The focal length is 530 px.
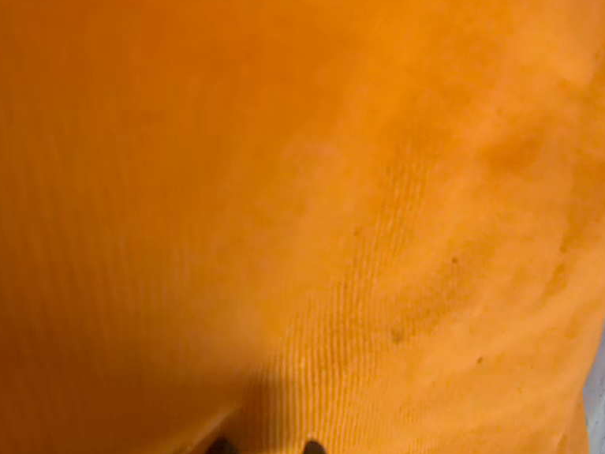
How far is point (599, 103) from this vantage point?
5.41 inches

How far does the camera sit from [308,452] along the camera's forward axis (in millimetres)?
91

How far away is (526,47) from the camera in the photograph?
0.341 ft

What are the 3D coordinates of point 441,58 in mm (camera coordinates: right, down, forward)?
(23, -27, 88)

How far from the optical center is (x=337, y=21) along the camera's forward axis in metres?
0.07

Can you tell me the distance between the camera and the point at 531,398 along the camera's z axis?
16.6cm

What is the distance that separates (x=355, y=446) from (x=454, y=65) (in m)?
0.08

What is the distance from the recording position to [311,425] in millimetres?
109

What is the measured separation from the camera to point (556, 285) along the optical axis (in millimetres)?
149

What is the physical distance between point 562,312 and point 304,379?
0.09 metres

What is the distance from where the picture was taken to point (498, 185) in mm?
114

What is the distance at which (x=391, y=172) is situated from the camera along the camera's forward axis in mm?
93

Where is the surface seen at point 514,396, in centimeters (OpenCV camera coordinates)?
(5.9, 4.3, 15.8)

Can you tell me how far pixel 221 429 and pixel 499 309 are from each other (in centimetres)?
7.3

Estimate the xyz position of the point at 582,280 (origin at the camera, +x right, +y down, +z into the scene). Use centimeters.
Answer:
(8.1, 1.4, 16.3)
